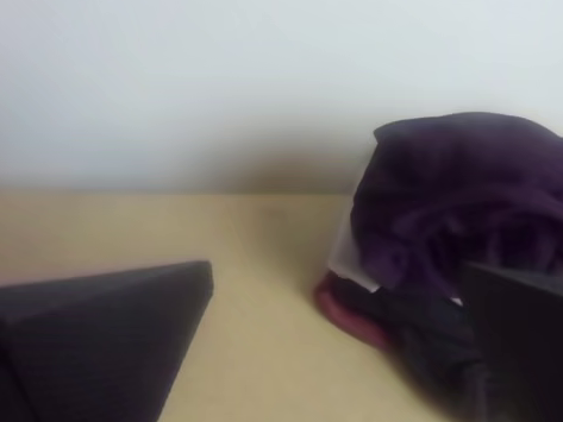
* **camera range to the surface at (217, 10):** 0.519 meters
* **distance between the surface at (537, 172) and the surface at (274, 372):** 0.250 meters
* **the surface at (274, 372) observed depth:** 0.318 meters
